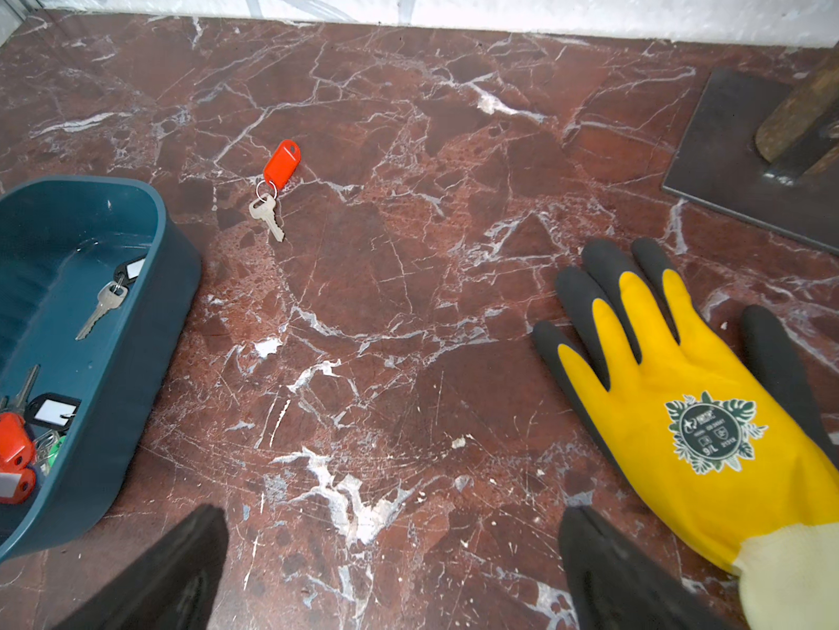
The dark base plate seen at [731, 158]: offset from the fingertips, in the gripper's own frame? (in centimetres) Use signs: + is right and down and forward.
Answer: (27.2, -6.8, 24.8)
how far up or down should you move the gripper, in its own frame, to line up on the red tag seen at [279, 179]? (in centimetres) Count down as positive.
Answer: -4.8
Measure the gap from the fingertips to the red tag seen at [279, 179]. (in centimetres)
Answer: 30.7
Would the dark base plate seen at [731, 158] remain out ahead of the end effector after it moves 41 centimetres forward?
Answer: No.
